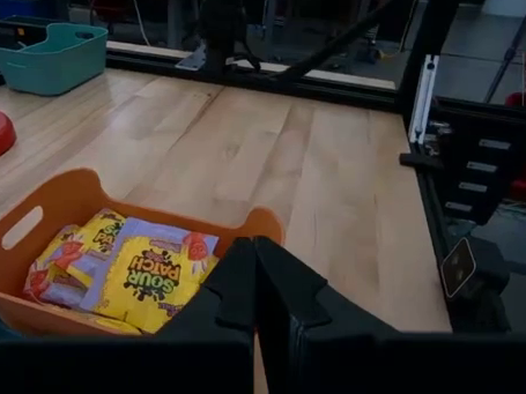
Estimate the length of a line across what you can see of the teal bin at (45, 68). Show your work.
Actual size ≈ 19.6 cm
Edges: (3, 75), (105, 43)
Size in pixels = √((105 − 3)² + (75 − 43)²) = 107 px
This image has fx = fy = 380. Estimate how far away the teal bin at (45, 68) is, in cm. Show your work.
Distance from the camera = focal length × actual size / size in pixels = 380 × 19.6 / 107 = 69.6 cm
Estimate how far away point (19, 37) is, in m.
2.408
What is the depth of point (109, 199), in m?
0.350
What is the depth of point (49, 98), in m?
0.657
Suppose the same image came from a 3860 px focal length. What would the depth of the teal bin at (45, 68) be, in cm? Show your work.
Distance from the camera = focal length × actual size / size in pixels = 3860 × 19.6 / 107 = 707.1 cm
